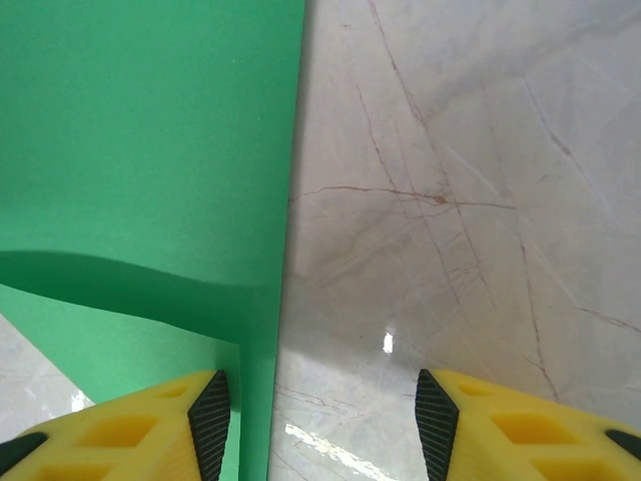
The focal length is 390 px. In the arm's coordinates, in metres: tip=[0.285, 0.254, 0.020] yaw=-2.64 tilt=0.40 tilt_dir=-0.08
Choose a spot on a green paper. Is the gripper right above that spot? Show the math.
Green paper: pixel (147, 110)
Going straight down, the gripper lands at: (334, 367)
Gap right in the picture ≈ -0.045 m
Gap up in the picture ≈ 0.065 m
Picture right, in the arm's axes = (cos(yaw), sin(yaw)) = (cos(-2.64), sin(-2.64)) = (-0.877, -0.481)
Picture up, in the arm's axes = (-sin(yaw), cos(yaw)) = (0.481, -0.877)
Move = gap right · picture right + gap up · picture up = -0.045 · (-0.877, -0.481) + 0.065 · (0.481, -0.877) = (0.071, -0.035) m
Target = tip + move = (0.285, 0.254) + (0.071, -0.035) = (0.356, 0.219) m
Length of the move = √(0.071² + (-0.035)²) = 0.079 m
Lined up (within 0.02 m)? 0.079 ≥ 0.02, so no
